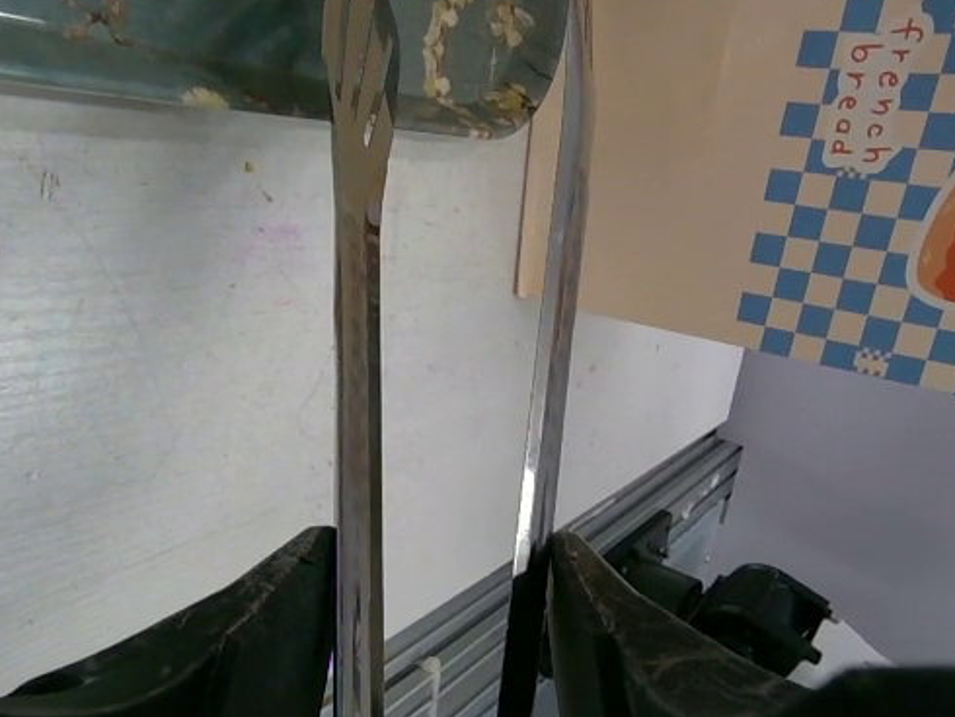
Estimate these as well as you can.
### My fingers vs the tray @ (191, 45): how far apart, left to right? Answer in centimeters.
For the tray @ (191, 45): 6.6 cm left.

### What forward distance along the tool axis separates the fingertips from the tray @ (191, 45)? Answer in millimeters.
Approximately 122 mm.

